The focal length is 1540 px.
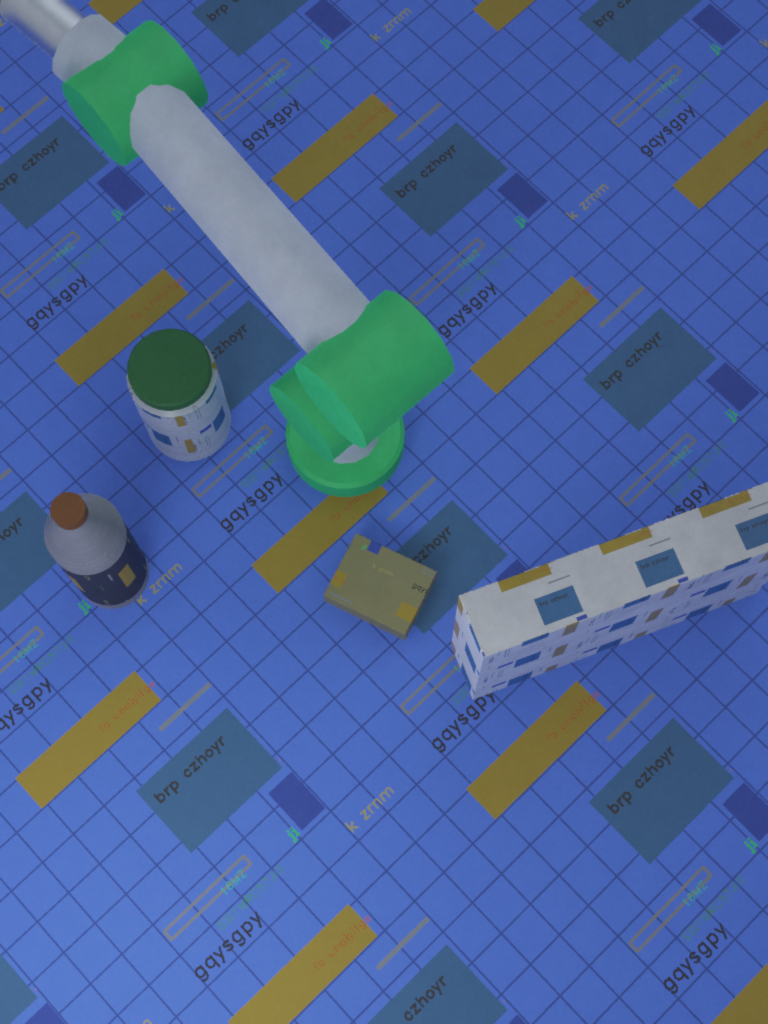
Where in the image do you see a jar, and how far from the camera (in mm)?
[179, 394], 1397 mm

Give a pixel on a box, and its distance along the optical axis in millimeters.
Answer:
[612, 592], 1289 millimeters

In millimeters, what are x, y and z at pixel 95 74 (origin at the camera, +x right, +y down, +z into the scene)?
(-253, -384, 1348)

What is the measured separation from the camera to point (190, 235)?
63.45 inches

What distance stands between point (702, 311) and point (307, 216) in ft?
1.388

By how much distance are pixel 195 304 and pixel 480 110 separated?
0.375m

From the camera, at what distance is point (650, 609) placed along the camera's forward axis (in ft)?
4.443

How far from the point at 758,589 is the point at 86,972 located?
722mm

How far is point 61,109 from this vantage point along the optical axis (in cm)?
165.7

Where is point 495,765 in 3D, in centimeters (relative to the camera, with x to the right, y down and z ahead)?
(10.5, 23.9, 144.7)

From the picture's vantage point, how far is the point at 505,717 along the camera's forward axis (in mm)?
1460

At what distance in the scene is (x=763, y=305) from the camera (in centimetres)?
158.2

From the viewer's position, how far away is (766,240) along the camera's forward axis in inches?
63.14

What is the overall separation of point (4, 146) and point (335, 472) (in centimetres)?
52.5

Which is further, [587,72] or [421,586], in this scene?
[587,72]

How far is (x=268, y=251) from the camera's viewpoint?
1275 millimetres

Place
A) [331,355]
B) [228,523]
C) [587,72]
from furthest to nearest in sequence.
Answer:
[587,72] > [228,523] > [331,355]

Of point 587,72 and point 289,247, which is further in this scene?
point 587,72

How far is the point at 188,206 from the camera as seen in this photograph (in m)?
1.327
